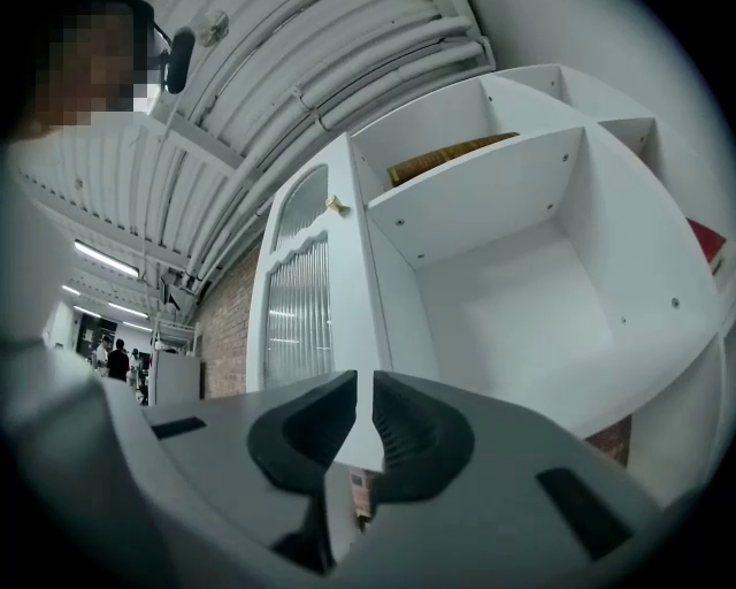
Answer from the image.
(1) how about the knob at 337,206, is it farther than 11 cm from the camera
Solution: Yes
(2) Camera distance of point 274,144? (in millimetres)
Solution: 785 mm
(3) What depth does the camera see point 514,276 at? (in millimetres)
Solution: 308 mm
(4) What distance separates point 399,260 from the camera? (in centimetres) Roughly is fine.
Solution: 33 cm
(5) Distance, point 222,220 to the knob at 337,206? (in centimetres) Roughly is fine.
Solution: 192 cm
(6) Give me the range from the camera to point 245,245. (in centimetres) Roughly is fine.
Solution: 160 cm
